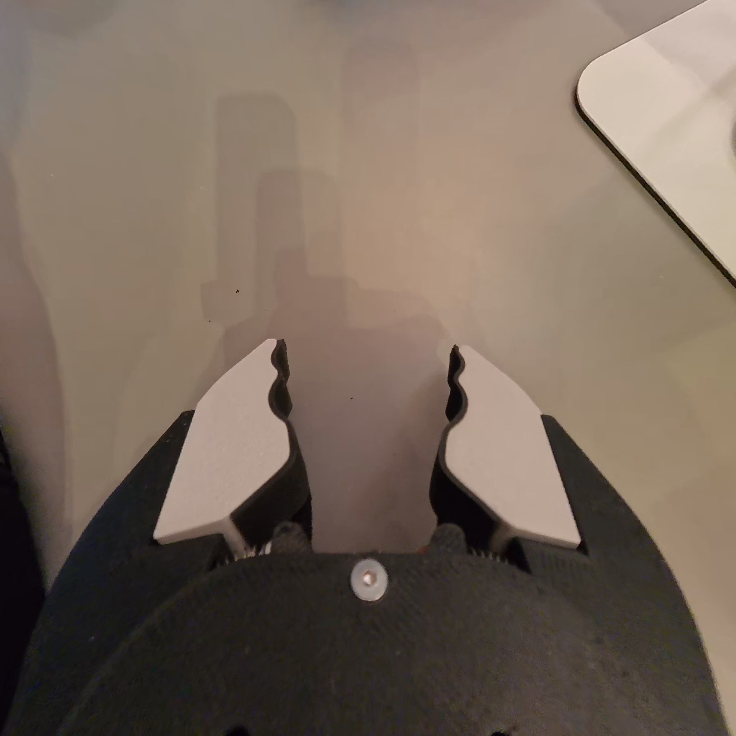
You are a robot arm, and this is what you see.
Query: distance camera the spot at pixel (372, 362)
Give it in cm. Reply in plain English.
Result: Seen from the camera, the spot at pixel (372, 362) lies at a depth of 16.1 cm.
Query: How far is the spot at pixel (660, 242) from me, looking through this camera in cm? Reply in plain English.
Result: From the lens, the spot at pixel (660, 242) is about 16.3 cm away.
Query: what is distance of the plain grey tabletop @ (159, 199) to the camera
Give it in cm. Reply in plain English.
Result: The camera sees the plain grey tabletop @ (159, 199) at a depth of 18.8 cm.
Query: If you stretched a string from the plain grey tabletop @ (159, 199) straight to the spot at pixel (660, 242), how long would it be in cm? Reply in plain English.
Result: Between the plain grey tabletop @ (159, 199) and the spot at pixel (660, 242), the distance is 28.5 cm.
